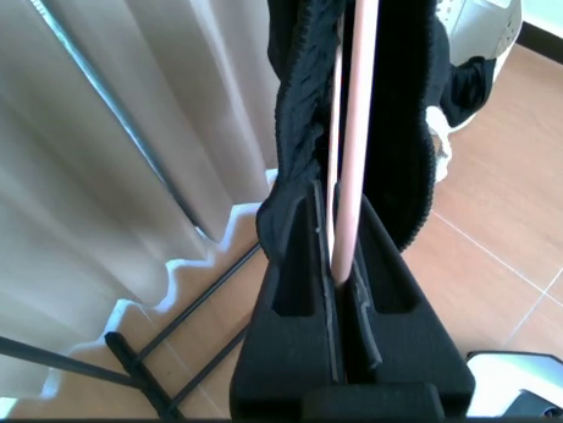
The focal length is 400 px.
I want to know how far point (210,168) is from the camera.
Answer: 42.8 in from the camera.
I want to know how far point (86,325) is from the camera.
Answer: 42.9 in from the camera.
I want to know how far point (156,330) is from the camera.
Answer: 45.9 in from the camera.
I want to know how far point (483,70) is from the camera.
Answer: 41.2 in from the camera.
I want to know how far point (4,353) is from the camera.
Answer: 24.1 in from the camera.
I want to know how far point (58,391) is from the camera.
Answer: 44.6 in from the camera.
